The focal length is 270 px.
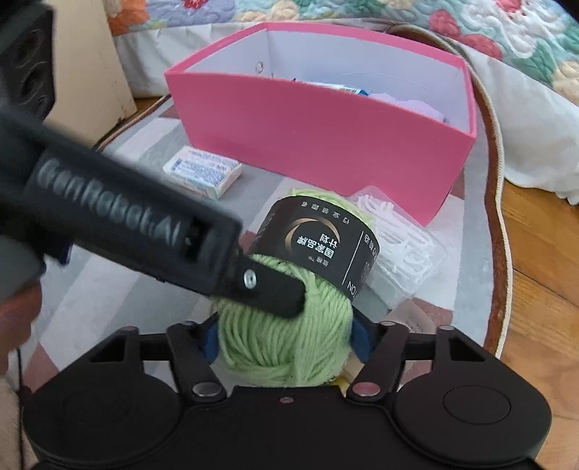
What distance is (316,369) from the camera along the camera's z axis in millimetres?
107

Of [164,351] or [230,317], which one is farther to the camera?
[230,317]

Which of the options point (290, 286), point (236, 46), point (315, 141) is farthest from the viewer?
point (236, 46)

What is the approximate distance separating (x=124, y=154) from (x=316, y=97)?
0.945ft

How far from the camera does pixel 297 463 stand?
3.7 cm

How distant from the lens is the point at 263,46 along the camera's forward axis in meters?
0.315

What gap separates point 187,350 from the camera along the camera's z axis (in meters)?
0.073

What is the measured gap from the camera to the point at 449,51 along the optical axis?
22.4cm

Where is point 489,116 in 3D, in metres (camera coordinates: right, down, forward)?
(0.251, -0.166, 0.234)

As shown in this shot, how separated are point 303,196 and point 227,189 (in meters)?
0.147

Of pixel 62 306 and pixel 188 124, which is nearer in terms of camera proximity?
pixel 62 306

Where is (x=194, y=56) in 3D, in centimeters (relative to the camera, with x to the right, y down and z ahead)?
(-10.4, -21.5, 22.8)

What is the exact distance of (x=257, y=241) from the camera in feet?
0.421

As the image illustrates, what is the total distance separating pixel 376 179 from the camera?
20.9 cm

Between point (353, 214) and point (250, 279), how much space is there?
70 millimetres

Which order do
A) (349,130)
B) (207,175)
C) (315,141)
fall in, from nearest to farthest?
(349,130), (315,141), (207,175)

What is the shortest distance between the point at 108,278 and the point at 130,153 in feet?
0.646

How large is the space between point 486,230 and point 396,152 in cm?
14.6

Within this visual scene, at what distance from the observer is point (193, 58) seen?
0.229 m

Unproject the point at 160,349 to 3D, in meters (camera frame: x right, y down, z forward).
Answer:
(-0.044, 0.035, 0.081)

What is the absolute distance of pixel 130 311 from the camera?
7.58 inches

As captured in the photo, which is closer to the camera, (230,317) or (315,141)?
(230,317)

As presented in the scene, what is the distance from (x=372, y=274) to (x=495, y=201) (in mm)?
206
